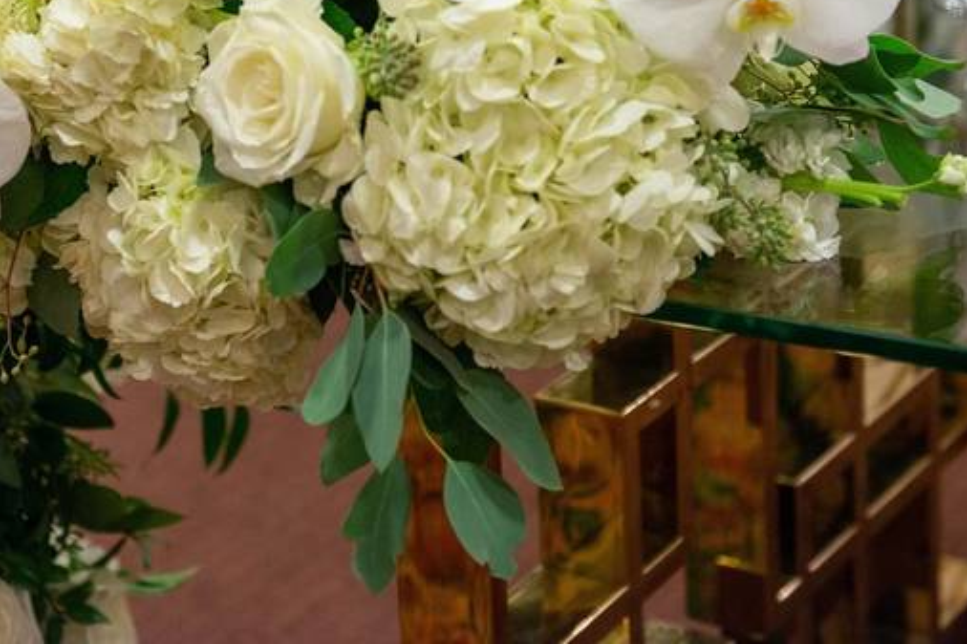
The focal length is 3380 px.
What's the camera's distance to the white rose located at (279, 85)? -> The depth is 4.2 feet.
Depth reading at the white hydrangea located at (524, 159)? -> Somewhere near 4.1 feet.
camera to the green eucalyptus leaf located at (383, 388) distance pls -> Around 4.2 feet.
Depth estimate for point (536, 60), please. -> Depth: 4.1 feet.
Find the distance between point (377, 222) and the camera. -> That's 4.2 feet.
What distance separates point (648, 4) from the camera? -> The depth is 4.1 feet.
